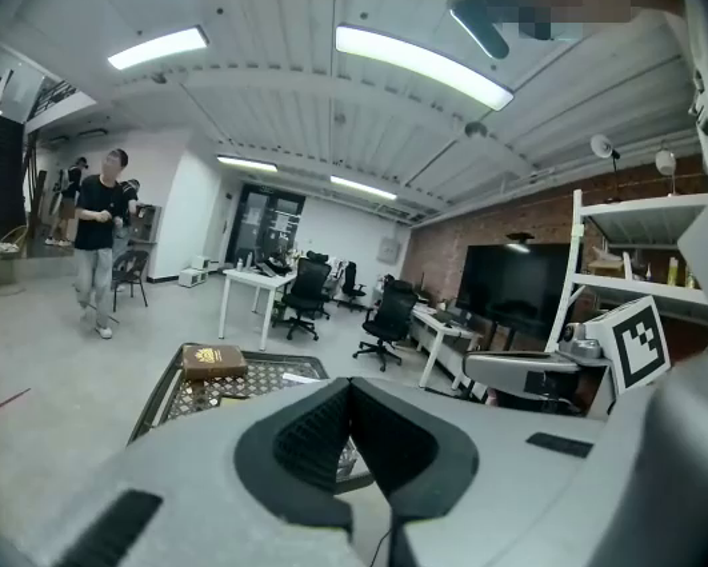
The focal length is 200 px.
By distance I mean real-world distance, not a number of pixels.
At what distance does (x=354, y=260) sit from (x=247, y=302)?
284.1 centimetres

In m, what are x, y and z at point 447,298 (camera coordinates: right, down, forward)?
(1.495, 0.239, 3.073)

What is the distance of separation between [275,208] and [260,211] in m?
0.416

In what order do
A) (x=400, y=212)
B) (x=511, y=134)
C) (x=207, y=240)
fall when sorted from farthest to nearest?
(x=400, y=212) > (x=207, y=240) > (x=511, y=134)

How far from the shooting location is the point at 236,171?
4126mm

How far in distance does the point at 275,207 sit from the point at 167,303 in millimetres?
3640

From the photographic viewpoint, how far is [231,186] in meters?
4.158

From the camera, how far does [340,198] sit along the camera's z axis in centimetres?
470.7

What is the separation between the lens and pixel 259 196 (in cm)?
481.5

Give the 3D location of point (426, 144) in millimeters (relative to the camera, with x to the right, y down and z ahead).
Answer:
(937, -1764, 2189)

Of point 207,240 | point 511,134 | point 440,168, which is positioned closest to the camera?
point 511,134

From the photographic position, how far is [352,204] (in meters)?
4.767

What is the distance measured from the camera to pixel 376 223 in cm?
513.6

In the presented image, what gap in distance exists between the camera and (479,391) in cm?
183.3

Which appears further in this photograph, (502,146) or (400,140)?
(400,140)

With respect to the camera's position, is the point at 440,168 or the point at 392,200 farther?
the point at 392,200

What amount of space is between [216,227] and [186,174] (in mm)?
1688

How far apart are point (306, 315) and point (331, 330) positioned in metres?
0.526

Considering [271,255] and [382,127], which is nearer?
[382,127]

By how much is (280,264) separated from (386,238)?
308.8 cm

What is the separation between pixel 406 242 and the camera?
17.286ft

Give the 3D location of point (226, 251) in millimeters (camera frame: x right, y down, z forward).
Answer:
(-3463, -859, 4822)

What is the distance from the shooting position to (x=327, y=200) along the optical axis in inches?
194.90
